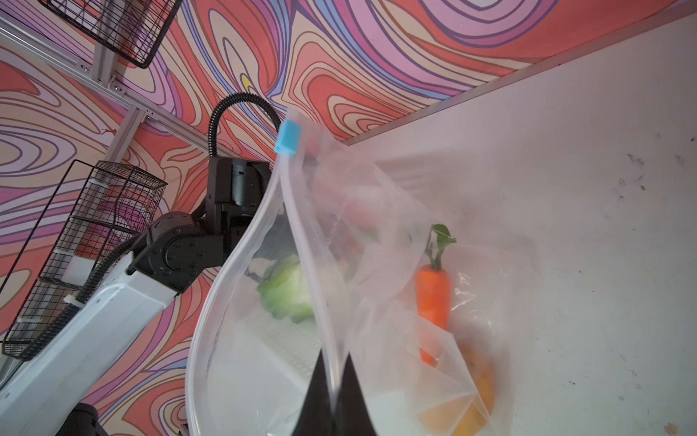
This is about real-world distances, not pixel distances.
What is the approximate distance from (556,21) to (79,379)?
677 millimetres

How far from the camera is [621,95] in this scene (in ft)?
0.92

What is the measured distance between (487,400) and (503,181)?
0.25 meters

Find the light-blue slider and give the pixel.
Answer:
(289, 136)

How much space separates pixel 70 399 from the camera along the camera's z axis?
23.2 cm

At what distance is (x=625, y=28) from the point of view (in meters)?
0.31

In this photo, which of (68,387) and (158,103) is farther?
(158,103)

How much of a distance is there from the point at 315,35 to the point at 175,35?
11.45 inches

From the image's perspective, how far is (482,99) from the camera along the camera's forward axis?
0.40 m

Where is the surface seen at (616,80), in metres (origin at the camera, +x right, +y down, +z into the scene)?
(0.335, -0.151, 0.289)

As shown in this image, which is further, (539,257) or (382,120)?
(382,120)

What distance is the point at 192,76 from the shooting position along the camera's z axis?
1.858ft

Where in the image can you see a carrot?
(434, 298)

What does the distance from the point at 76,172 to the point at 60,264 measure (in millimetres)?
198

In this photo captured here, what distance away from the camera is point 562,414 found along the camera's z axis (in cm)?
22.8

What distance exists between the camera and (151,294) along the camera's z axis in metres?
0.25

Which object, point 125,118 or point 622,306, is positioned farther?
point 125,118

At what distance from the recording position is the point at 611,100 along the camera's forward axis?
0.937 feet

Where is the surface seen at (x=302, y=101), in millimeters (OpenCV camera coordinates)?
(-73, -247, 559)
